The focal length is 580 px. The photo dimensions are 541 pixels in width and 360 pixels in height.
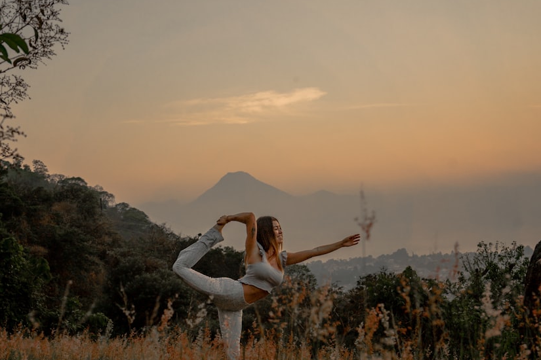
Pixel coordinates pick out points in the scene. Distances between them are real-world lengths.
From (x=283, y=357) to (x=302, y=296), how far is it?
2.10ft

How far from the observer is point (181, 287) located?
74.3 feet

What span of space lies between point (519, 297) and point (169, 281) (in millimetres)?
18545

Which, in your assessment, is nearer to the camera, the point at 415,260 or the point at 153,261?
the point at 415,260

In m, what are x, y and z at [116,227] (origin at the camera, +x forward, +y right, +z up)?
(54.25, -14.64, -4.52)

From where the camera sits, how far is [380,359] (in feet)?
7.09

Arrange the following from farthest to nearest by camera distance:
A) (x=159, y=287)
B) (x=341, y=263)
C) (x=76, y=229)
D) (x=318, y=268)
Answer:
(x=341, y=263), (x=318, y=268), (x=76, y=229), (x=159, y=287)

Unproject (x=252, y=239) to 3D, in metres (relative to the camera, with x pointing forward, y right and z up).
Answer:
(6.42, -0.21, -0.67)

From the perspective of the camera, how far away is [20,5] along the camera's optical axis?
372cm

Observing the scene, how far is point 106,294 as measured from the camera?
23038 mm

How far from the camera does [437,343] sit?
11.9ft

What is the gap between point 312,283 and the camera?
1015 inches

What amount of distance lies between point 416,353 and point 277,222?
2317mm

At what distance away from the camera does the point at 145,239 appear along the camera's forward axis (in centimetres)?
3593

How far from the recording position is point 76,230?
29133 mm

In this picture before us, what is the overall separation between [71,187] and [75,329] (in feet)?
78.9

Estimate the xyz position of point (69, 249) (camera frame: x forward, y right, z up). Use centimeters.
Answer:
(2861, -1012, -351)

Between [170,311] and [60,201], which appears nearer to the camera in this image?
[170,311]

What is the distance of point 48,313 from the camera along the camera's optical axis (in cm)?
1734

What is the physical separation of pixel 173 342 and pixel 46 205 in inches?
1167

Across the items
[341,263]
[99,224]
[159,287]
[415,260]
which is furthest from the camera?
[341,263]

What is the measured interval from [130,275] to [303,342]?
21.1m

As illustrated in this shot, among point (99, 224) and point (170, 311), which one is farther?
point (99, 224)
